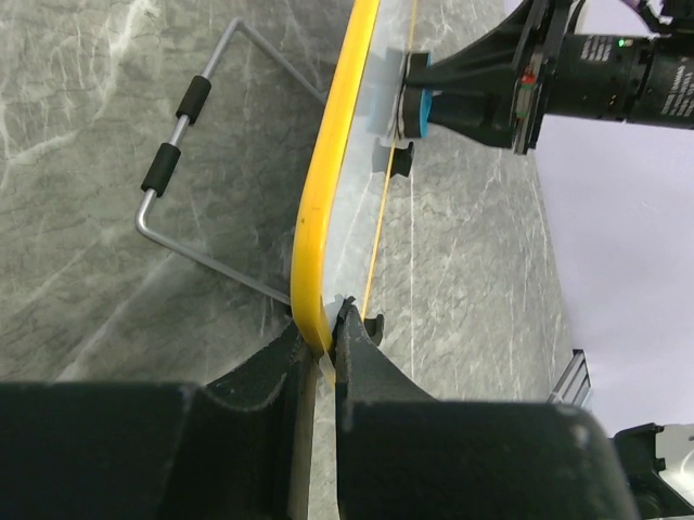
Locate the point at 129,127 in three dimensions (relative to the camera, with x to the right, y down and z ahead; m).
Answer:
(-0.105, -0.066, 0.205)

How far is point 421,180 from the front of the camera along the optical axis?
40.9cm

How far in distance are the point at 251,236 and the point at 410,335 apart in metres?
0.175

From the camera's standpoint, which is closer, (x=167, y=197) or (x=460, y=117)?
(x=167, y=197)

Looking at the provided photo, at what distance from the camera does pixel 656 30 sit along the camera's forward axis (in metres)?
0.287

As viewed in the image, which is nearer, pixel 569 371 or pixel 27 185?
pixel 27 185

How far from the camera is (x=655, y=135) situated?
62.8cm

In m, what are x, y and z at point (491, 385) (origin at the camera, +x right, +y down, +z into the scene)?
(0.162, 0.136, 0.468)

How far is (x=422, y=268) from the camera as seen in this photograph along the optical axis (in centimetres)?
39.0

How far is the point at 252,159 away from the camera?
0.847ft

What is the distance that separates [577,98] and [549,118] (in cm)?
47.2

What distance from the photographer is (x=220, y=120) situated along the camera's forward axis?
0.245 metres

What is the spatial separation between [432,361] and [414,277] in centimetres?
7.7

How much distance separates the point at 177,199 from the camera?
21.9 cm

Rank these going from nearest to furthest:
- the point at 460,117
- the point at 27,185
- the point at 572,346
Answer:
the point at 27,185
the point at 460,117
the point at 572,346

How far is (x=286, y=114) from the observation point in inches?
11.22

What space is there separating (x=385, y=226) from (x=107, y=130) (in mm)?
216

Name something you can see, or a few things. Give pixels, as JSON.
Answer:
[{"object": "bent wire stand", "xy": [174, 163]}]
